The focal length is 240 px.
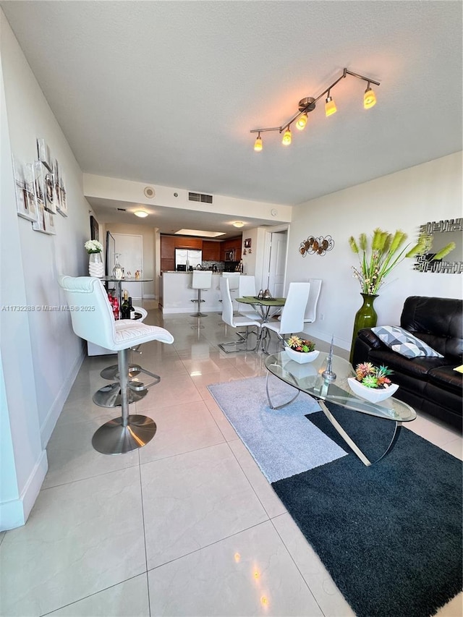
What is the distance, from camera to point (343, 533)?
1175 mm

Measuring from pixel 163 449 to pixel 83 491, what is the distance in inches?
19.0

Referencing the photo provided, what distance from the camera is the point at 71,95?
1947 millimetres

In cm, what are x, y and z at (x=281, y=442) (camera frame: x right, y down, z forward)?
(37, 100, 177)

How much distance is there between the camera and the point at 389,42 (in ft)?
4.57

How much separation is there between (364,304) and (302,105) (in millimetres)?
2411

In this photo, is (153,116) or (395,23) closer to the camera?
(395,23)

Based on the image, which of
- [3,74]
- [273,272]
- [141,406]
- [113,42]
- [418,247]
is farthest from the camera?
[273,272]

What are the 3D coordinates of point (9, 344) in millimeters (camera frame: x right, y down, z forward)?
(-1008, 164, 1077)

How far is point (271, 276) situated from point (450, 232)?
392 cm

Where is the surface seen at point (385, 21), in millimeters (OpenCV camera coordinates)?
(826, -1536, 1271)

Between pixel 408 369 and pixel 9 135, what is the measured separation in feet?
10.7

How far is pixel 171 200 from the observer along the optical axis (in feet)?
13.8

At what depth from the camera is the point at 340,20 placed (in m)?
1.27

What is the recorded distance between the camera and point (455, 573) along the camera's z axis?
1045mm

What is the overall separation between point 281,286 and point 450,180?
4057 millimetres

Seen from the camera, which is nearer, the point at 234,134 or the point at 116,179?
the point at 234,134

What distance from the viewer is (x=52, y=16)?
1.32 meters

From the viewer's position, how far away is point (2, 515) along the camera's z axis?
3.63 feet

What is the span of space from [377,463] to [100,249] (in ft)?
11.4

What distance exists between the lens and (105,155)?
2.99 metres

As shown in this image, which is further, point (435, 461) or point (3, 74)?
point (435, 461)

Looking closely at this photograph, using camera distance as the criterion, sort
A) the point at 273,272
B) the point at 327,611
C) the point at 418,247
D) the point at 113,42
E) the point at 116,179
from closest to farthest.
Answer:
1. the point at 327,611
2. the point at 113,42
3. the point at 418,247
4. the point at 116,179
5. the point at 273,272
